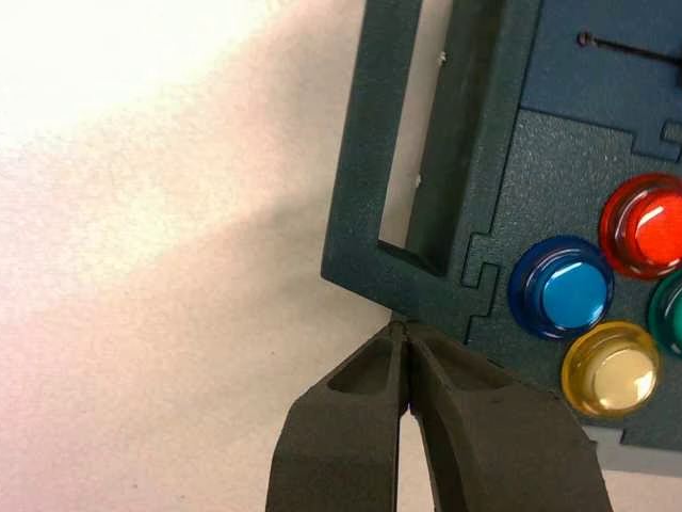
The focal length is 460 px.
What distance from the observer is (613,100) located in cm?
14.0

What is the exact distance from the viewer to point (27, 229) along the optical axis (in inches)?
8.55

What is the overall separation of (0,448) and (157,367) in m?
0.087

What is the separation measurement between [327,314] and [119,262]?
0.099 m

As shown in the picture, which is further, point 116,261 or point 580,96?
point 116,261

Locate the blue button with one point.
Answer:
(562, 293)

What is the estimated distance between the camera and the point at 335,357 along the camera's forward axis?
0.763 ft

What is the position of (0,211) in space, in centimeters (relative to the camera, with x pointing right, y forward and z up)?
(-15.1, 21.6, 2.0)

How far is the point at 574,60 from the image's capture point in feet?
0.453

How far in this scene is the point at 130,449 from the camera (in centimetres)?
23.8

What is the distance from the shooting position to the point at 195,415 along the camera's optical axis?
0.775 ft

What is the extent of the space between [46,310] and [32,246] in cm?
3.0

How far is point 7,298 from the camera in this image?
222 mm

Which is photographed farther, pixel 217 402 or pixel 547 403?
pixel 217 402

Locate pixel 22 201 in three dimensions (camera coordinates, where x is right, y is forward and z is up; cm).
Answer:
(-14.1, 21.5, 2.4)

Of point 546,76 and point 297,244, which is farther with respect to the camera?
point 297,244

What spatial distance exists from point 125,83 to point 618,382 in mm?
228

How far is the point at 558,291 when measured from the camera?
14.0cm
